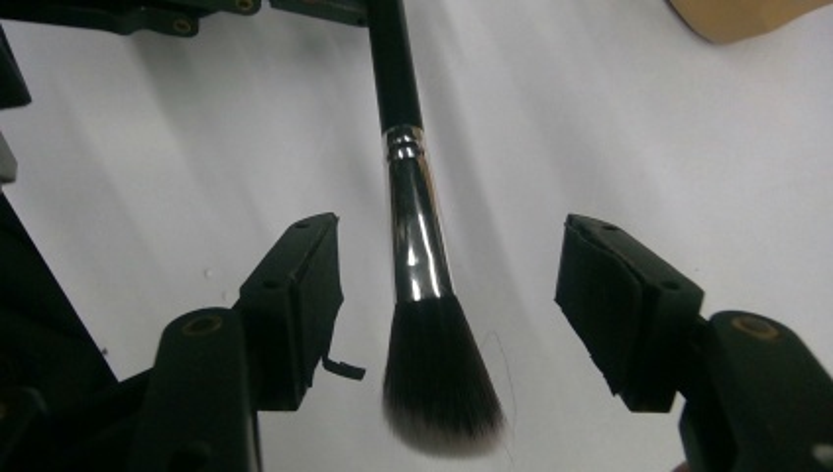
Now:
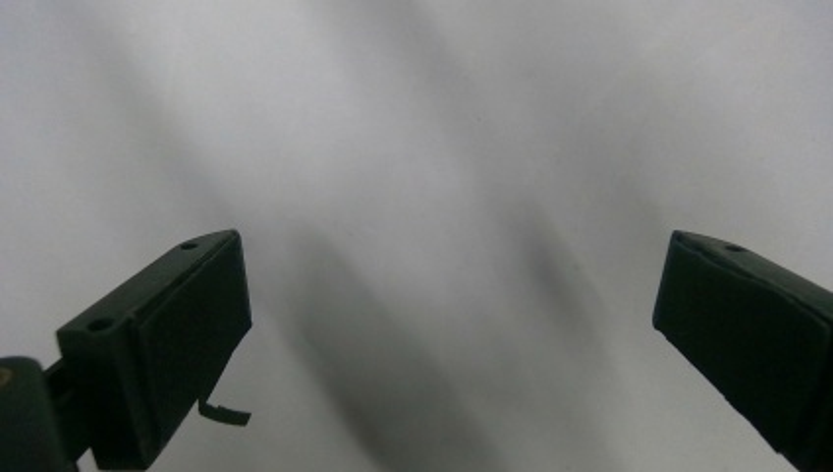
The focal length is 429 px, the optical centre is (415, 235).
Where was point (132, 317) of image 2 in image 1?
on the gripper
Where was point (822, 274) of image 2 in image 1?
out of view
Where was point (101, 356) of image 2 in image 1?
on the gripper
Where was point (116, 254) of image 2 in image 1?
[348, 428]
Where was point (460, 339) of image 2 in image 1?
out of view
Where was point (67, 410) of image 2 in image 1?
on the gripper
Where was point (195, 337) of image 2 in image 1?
on the gripper
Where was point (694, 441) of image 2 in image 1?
out of view
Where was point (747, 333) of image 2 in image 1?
on the gripper
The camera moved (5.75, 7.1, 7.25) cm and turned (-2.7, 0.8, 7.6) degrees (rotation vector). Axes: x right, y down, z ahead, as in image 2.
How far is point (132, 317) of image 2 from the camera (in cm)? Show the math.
In image 1: it moves with the camera, so can't triangulate
Depth by eye ≈ 5.8 cm
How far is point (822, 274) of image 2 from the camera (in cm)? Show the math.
In image 1: out of view, so can't triangulate
Depth by eye ≈ 12.4 cm
